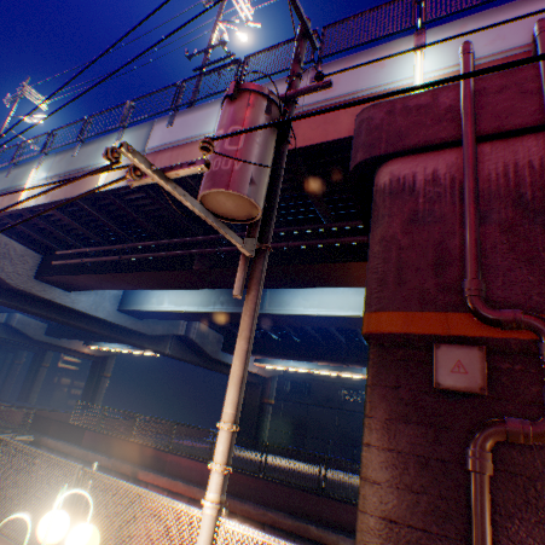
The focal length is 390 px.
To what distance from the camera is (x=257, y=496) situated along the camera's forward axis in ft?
49.6

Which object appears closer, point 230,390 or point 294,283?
point 230,390

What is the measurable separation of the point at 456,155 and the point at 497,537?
521cm

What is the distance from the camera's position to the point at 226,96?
195 inches

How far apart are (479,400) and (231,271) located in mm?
9731

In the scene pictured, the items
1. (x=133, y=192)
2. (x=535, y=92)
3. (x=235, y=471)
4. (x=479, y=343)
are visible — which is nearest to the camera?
(x=479, y=343)

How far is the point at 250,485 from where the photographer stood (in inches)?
606

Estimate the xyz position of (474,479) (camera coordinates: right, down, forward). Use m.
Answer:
(2.23, 2.29, 4.46)

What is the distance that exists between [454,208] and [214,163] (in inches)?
150

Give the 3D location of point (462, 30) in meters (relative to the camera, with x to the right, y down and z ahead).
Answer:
(3.99, -5.13, 8.14)

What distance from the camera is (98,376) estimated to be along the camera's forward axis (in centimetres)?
5310

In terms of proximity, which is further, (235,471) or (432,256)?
(235,471)

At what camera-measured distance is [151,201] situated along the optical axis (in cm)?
1332

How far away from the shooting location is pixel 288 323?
19625mm

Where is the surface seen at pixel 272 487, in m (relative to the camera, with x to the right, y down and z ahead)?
(-0.04, 8.14, 14.98)

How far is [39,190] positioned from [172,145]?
23.3ft

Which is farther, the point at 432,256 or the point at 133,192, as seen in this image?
the point at 133,192

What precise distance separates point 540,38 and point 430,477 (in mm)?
6740

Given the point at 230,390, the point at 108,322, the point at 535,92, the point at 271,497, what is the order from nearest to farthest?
the point at 230,390 → the point at 535,92 → the point at 271,497 → the point at 108,322

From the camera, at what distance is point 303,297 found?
58.5 ft

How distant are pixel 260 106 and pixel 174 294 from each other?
18.2 meters

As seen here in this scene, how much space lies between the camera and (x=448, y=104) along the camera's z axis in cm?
667

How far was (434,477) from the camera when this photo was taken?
491cm
